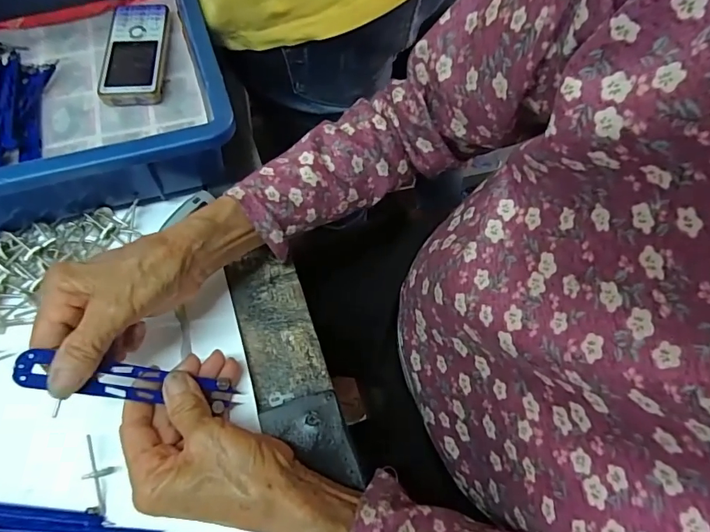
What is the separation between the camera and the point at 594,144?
0.194 meters

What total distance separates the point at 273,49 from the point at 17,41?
28.9 centimetres

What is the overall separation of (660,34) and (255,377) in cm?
28.2

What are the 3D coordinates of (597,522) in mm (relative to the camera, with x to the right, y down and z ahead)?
(109, 117, 219)

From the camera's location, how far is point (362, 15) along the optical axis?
327mm

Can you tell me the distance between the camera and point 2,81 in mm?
398

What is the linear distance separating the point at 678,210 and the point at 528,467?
15.3 centimetres

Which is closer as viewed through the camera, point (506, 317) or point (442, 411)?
point (506, 317)

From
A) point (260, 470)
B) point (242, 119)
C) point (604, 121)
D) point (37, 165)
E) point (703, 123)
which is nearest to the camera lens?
point (703, 123)

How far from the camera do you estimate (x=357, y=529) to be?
0.225 meters

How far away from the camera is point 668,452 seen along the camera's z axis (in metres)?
0.200

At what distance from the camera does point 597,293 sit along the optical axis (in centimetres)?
22.0

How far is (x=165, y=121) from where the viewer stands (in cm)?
39.9

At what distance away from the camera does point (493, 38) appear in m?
0.250

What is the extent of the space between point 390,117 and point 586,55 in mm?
146

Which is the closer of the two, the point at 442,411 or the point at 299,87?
the point at 442,411

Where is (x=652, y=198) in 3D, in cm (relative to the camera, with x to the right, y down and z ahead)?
(12.0, -2.8, 19.3)

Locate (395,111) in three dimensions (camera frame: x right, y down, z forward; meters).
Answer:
(0.027, -0.110, 0.320)

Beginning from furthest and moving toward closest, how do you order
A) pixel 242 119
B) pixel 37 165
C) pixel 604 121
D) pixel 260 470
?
1. pixel 242 119
2. pixel 37 165
3. pixel 260 470
4. pixel 604 121

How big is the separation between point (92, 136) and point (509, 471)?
420 millimetres

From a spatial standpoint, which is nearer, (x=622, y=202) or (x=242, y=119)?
(x=622, y=202)

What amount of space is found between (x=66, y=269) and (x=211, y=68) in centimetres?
18.8

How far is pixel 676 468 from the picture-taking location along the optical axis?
0.201 metres
